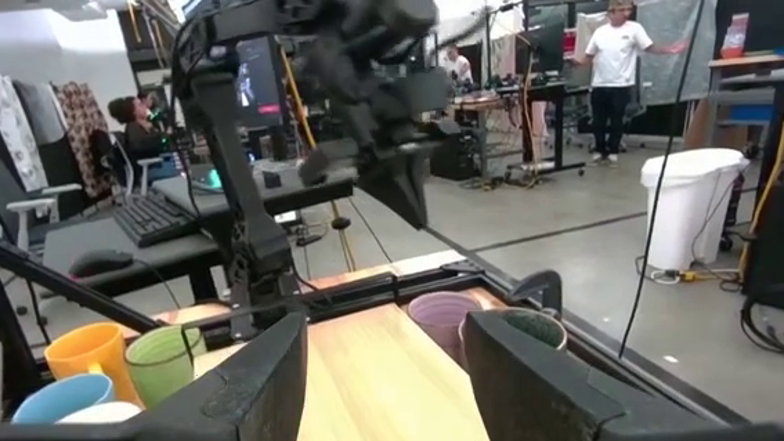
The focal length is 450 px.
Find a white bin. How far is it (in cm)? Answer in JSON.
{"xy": [704, 170], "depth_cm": 225.5}
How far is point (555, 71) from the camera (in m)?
4.43
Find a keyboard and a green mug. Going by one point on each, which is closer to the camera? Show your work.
Keyboard: pixel (154, 223), depth ~ 112.2 cm
Green mug: pixel (148, 360), depth ~ 52.8 cm
Depths: 52.8 < 112.2
Answer: green mug
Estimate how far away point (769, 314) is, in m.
1.90
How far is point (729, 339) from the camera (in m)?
1.89
